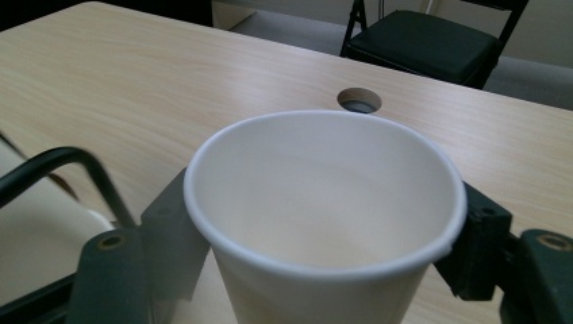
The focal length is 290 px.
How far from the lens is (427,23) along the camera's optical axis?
101.7 centimetres

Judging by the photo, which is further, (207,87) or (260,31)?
(260,31)

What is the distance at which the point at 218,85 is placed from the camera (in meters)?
0.350

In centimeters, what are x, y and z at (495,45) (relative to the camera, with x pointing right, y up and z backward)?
(64.2, 35.8, -89.3)

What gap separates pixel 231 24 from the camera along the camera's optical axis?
203.5cm

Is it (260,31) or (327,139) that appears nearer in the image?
(327,139)

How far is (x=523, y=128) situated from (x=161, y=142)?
364 millimetres

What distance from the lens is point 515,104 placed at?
12.89 inches

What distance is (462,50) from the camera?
88.4 cm

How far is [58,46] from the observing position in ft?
1.388

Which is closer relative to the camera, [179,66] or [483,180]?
[483,180]

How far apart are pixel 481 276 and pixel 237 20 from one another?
227.3 cm

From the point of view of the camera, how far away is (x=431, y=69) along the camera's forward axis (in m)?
0.829

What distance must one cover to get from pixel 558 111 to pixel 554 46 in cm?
133.1

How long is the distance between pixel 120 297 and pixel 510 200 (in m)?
0.283

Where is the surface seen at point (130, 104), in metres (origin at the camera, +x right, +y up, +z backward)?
(-0.172, 0.063, -0.324)

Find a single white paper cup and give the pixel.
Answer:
(325, 208)

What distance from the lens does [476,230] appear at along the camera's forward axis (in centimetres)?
6.7
